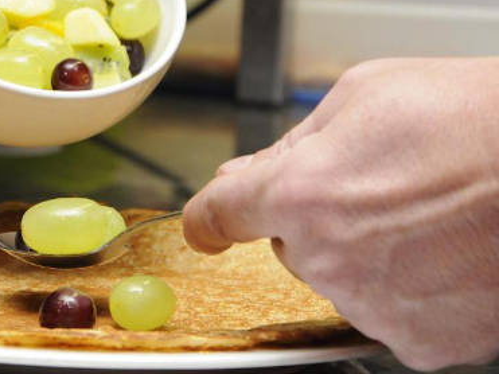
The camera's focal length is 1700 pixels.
Input: How much is the width of the green grape @ <66, 226>? Use a full sentence.
Output: The span of the green grape @ <66, 226> from edge to edge is 0.8 inches.
Input: Please tell me how long the green grape @ <66, 226> is. Use a full sentence.
Output: Measured end to end, the green grape @ <66, 226> is approximately 1.3 inches.
Input: depth of the pancake @ <3, 288>
Use a full sentence.
Output: The pancake @ <3, 288> appears at a camera distance of 25.4 inches.
